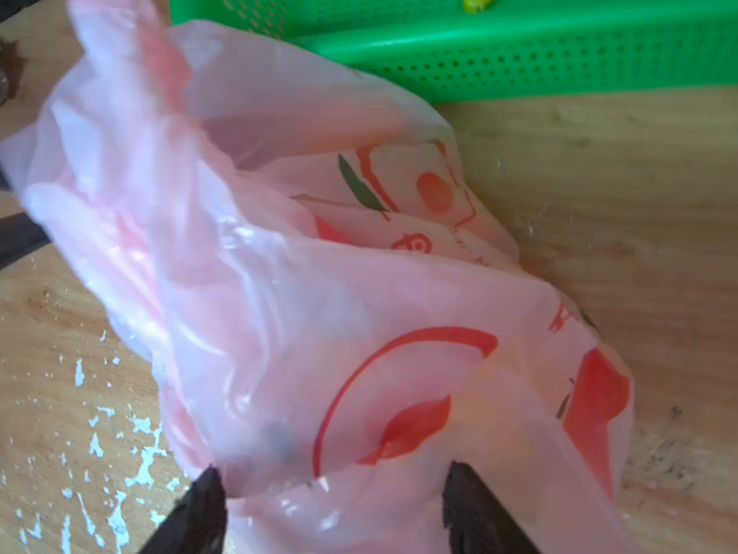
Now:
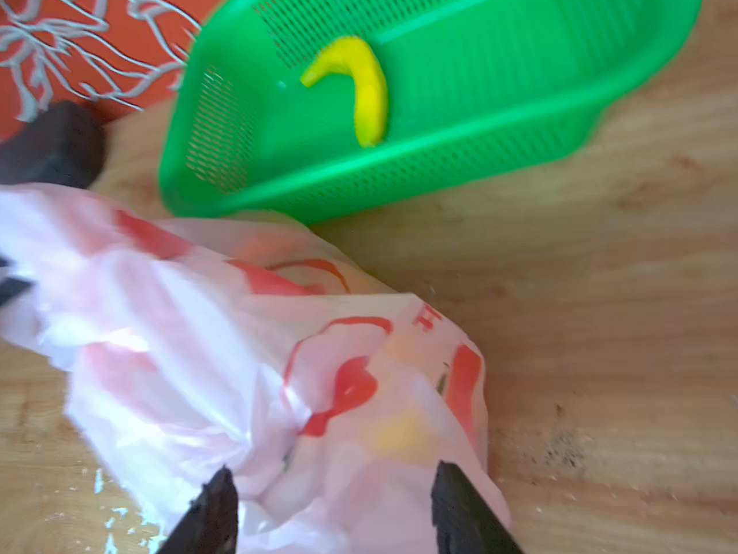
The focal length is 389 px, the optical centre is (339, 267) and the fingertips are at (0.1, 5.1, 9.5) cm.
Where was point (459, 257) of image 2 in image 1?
[575, 194]
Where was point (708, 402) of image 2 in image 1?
out of view
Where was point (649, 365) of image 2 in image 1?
out of view
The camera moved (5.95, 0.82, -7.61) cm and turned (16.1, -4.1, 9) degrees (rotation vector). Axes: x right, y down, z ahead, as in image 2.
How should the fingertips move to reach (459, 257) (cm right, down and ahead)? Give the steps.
In image 1: (575, 194)
Lens distortion: small
With the camera's turn undone = (575, 194) rotated by (-16.1, 4.1, -9) degrees = (602, 264)
Shift in x = 602 - 459 = 143 px
Pixels from centre = 602 - 339 = 263 px
Depth = (focal length * move right - pixels from centre * move ahead) / shift = (389 * 5.95 - 263 * (-7.61)) / 143 = (2314.55 - (-2001.43)) / 143 = 4315.98 / 143 = 30.2 cm
Right of the camera = (x - centre x) * depth / focal length = (459 - 339) * 30.2 / 389 = 9.3 cm
Down from the camera = (y - centre y) * depth / focal length = (257 - 267) * 30.2 / 389 = -0.8 cm
Offset = (right, down, depth) - fingertips = (9.3, -0.8, 30.2) - (0.1, 5.1, 9.5) = (9.2, -5.9, 20.7) cm
Between the fingers? no
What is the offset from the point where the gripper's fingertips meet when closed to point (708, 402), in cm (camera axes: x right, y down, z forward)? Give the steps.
In image 1: out of view, so can't triangulate
Estimated depth ≈ 20.7 cm
Right of the camera ≈ 19.8 cm
Down from the camera ≈ 6.7 cm
Offset = (right, down, depth) - fingertips = (19.8, 6.7, 20.7) - (0.1, 5.1, 9.5) = (19.7, 1.6, 11.2) cm
Between the fingers? no
